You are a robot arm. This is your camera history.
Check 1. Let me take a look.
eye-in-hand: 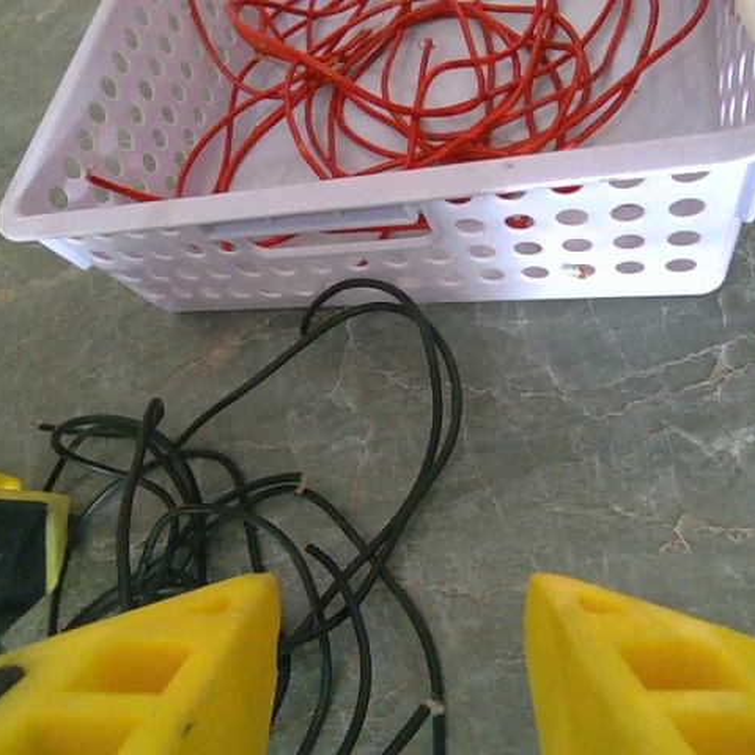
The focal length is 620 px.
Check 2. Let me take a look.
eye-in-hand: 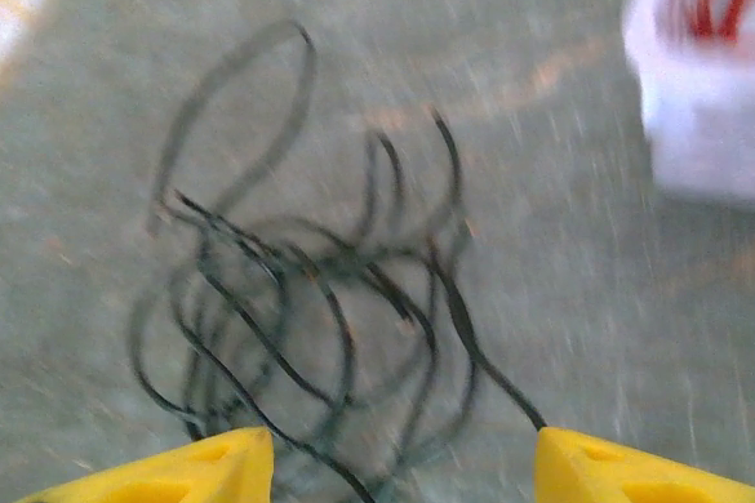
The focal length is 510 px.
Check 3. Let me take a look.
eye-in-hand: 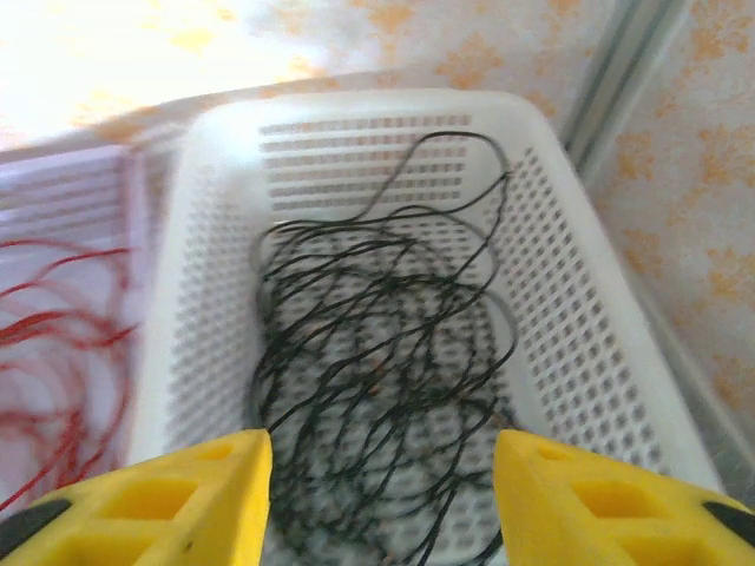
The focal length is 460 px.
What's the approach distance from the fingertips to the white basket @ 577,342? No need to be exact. I'd say 18 centimeters.
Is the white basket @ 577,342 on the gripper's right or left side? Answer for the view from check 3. Going by the photo, right.
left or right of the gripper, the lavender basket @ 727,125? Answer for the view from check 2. That's right.
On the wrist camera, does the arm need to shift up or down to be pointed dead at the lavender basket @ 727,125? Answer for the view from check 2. Up.
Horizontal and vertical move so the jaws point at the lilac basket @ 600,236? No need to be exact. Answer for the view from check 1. 6 centimeters right and 3 centimeters up in the gripper's own frame.
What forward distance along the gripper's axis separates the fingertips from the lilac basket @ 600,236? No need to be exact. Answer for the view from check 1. Around 11 centimeters to go.
